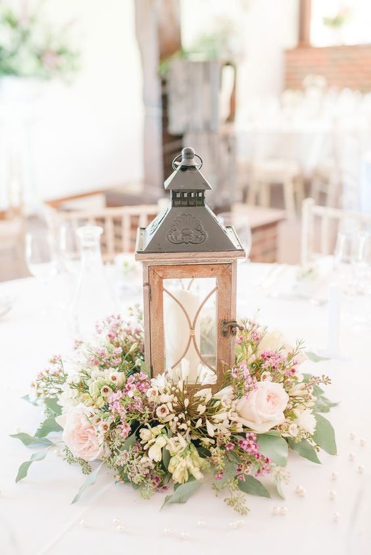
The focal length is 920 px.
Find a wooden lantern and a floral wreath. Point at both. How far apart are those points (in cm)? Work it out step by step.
Wooden lantern: at (189, 278), depth ≈ 135.8 cm
Floral wreath: at (180, 416), depth ≈ 131.2 cm
Gap in the image plane ≈ 19.7 cm
Depth gap = 135.8 - 131.2 = 4.6 cm
Straight-line distance = √(gap in the image plane² + depth gap²) = √(19.7² + 4.6²) = 20.2 cm
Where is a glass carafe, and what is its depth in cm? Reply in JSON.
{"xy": [91, 286], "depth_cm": 172.3}
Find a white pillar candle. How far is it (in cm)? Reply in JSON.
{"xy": [181, 330], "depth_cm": 138.5}
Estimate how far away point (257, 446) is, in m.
1.29
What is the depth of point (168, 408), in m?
1.31
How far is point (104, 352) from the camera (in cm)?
142.0
